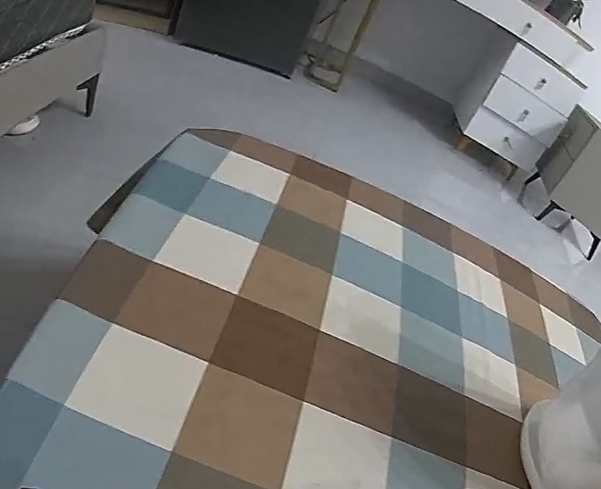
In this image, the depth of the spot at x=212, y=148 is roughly 472 mm.
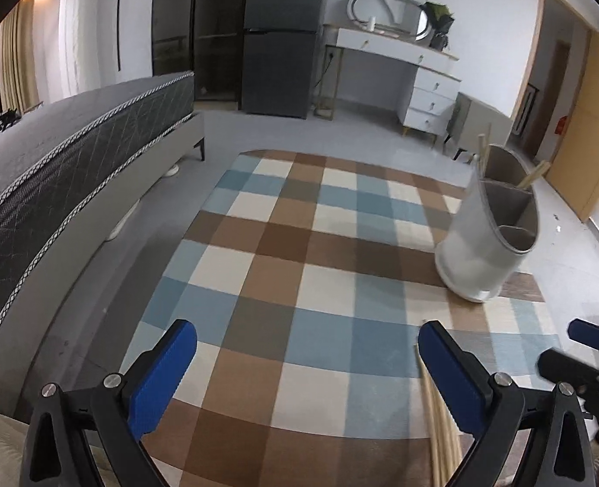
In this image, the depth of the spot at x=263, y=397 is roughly 206 mm.
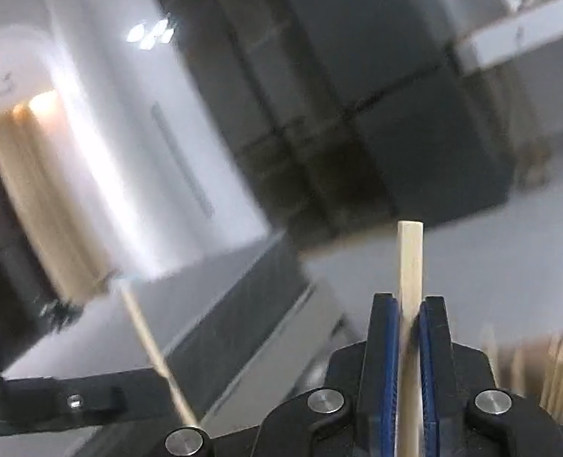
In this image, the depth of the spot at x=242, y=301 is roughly 1202 mm.
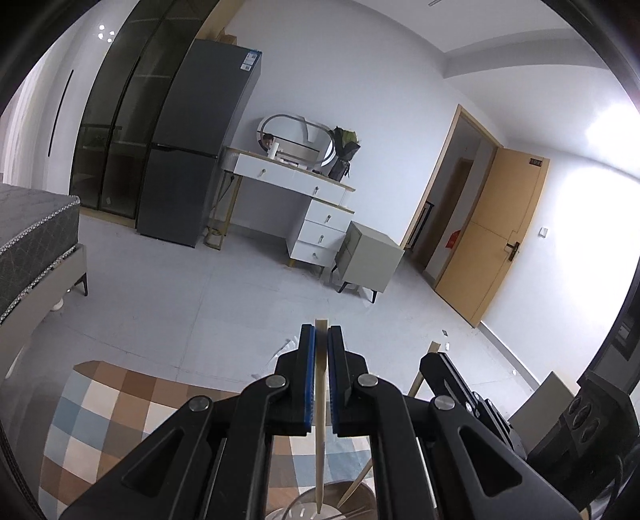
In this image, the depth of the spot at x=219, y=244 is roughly 1733 mm.
